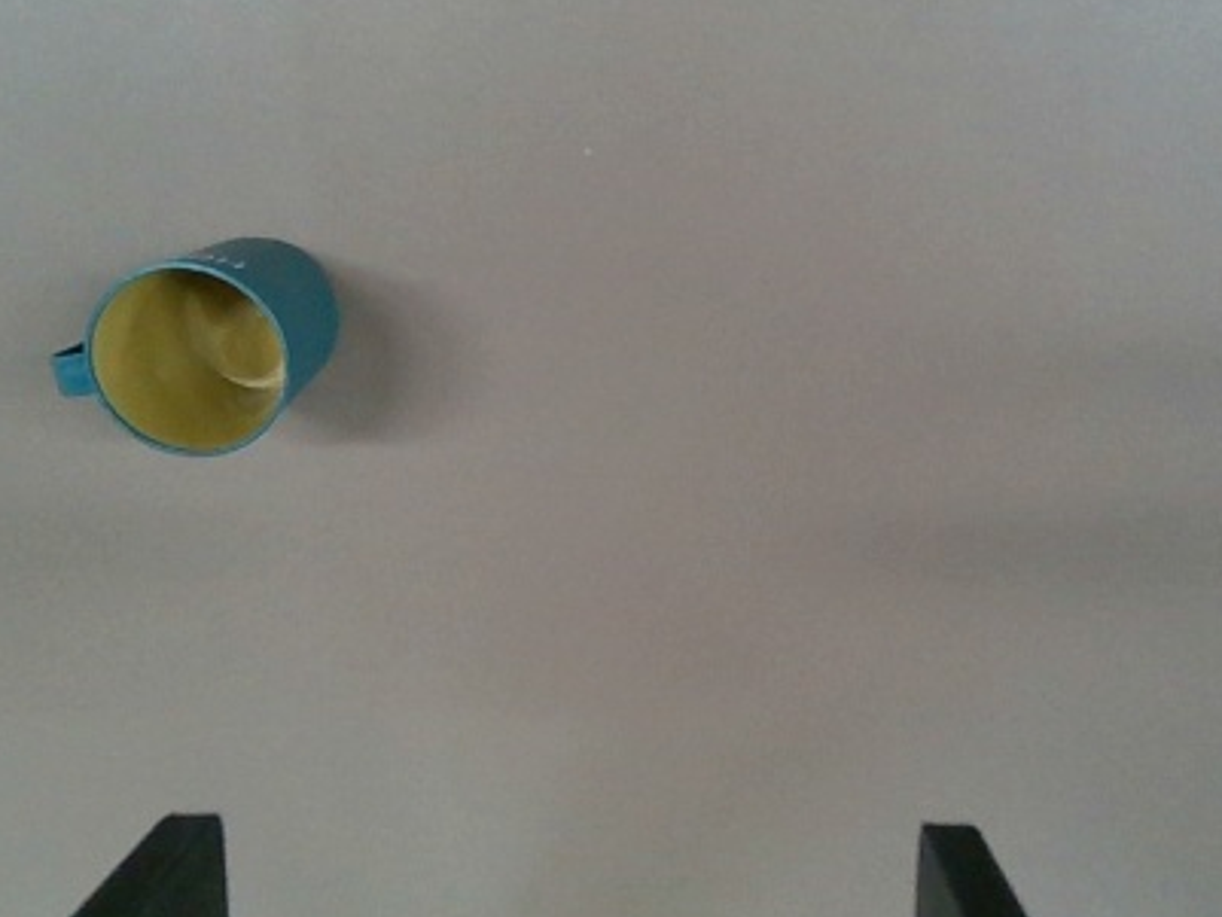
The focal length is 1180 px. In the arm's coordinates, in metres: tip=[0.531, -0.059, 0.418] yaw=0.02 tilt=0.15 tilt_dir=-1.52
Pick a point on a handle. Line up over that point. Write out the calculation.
Handle: pixel (74, 367)
Where the gripper would land: (623, 316)
Gap right in the picture ~ -0.230 m
Gap up in the picture ~ -0.005 m
Picture right, in the arm's axes = (cos(yaw), sin(yaw)) = (cos(0.02), sin(0.02)) = (1.000, 0.020)
Picture up, in the arm's axes = (-sin(yaw), cos(yaw)) = (-0.020, 1.000)
Move = gap right * picture right + gap up * picture up = -0.230 * (1.000, 0.020) + (-0.005) * (-0.020, 1.000) = (-0.230, -0.010) m
Target = tip + move = (0.531, -0.059) + (-0.230, -0.010) = (0.301, -0.069) m
Distance to move = sqrt((-0.230)**2 + (-0.010)**2) = 0.230 m
Lined up to begin with (within 0.02 m)? 0.230 >= 0.02, so no
